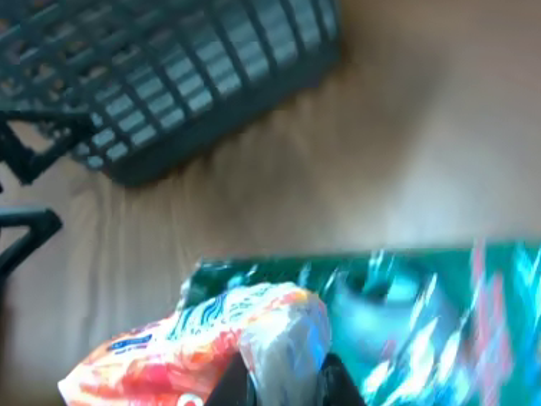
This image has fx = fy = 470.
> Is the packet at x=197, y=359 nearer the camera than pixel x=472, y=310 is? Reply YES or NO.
YES
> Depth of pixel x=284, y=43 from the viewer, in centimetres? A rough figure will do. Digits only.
50
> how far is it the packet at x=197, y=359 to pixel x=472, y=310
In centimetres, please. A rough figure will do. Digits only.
23
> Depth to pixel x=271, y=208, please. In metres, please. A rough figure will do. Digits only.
0.44
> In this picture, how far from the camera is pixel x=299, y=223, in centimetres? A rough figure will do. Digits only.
42
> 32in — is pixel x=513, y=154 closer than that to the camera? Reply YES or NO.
YES
